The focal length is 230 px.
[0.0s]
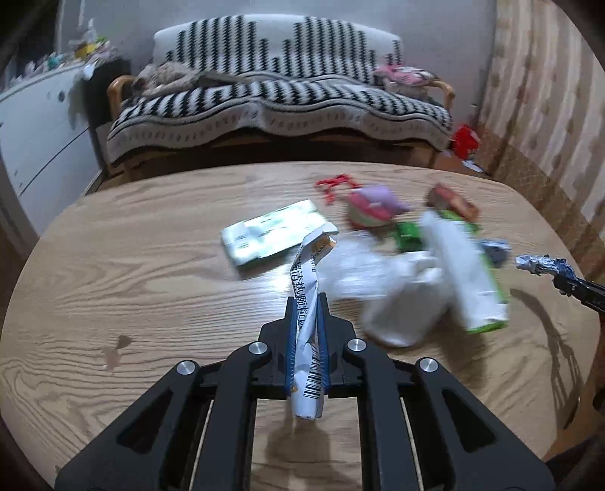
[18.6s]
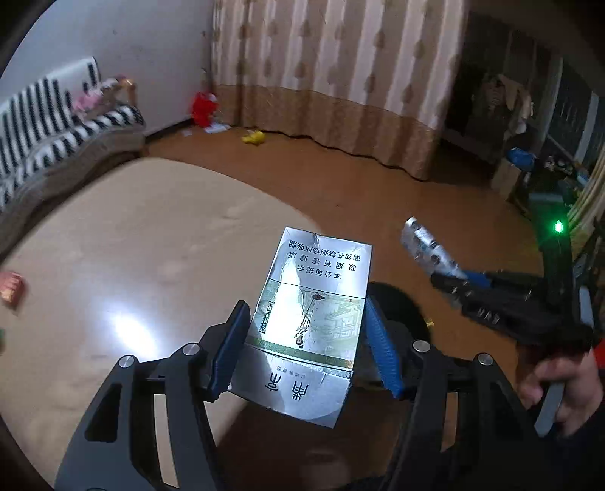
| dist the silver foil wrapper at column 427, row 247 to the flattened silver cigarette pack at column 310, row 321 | 19.3 centimetres |
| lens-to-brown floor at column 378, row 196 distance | 127.0 centimetres |
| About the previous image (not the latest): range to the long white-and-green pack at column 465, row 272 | 15.2 centimetres |
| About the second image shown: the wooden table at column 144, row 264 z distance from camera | 23.4 centimetres |
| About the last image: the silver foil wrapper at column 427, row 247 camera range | 23.8 centimetres |
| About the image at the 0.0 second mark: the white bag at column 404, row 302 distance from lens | 15.8 centimetres |
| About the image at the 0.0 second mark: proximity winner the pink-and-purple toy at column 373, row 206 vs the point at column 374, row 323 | the point at column 374, row 323 |
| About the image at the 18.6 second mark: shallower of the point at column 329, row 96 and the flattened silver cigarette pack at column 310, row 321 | the flattened silver cigarette pack at column 310, row 321 |
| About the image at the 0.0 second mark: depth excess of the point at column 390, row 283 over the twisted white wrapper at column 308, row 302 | 4.6 centimetres |
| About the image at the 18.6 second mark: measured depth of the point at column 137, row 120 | 79.4 centimetres |
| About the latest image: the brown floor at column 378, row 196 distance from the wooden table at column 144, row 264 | 124.6 centimetres |
